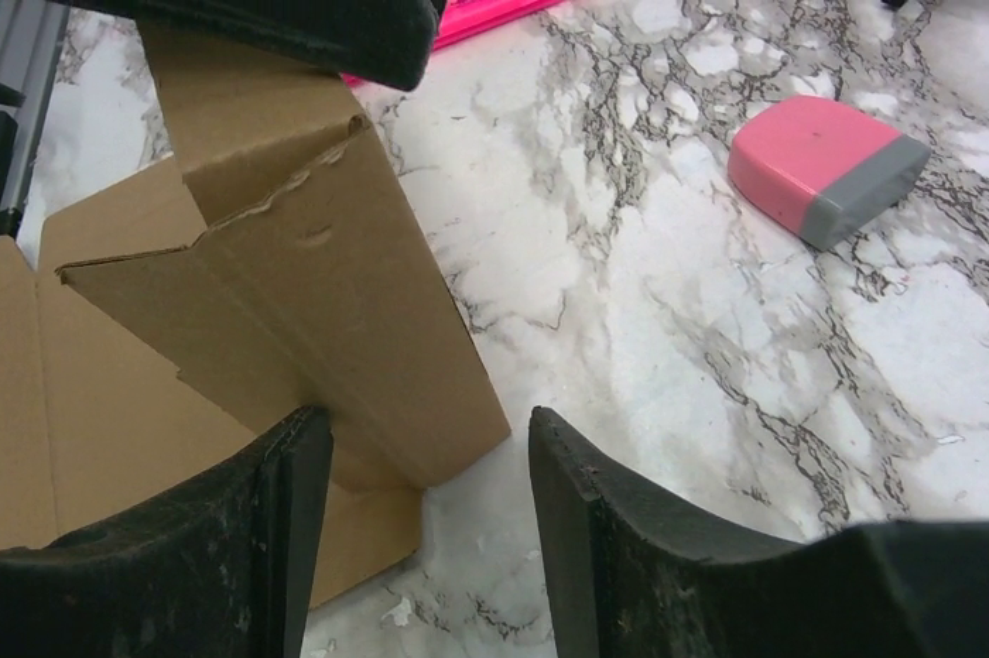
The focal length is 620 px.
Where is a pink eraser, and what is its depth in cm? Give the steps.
Position in the image: (825, 165)
Opposite edges: (750, 120), (887, 207)
Span in the image = sqrt((887 - 750)**2 + (207 - 120)**2) = 162 px
True span ~ 5.5 cm
Depth = focal length * true span / span in the image = 620 * 5.5 / 162 = 21.0 cm
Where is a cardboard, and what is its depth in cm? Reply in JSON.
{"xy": [231, 300], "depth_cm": 10.9}
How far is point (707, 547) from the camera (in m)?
0.065
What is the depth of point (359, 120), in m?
0.095
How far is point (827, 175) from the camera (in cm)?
20.1
